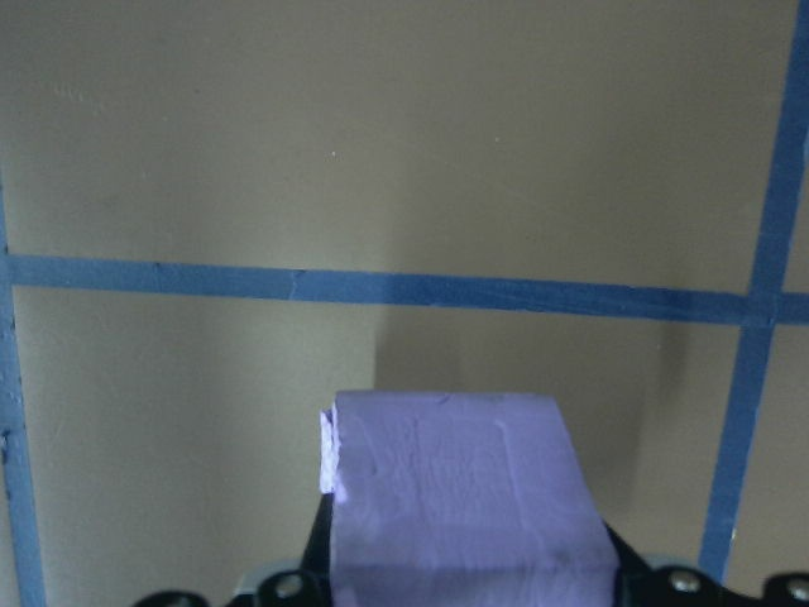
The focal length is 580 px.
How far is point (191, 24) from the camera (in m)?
0.17
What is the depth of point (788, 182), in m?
0.17
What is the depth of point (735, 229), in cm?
17.1
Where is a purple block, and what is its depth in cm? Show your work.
Pixel: (464, 508)
Opposite edges: (335, 499), (590, 499)
Span in pixels = 590 − 335 = 255 px
Real span ≈ 5.9 cm
Distance from the camera = focal length × real span ÷ span in pixels = 580 × 5.9 ÷ 255 = 13.4 cm
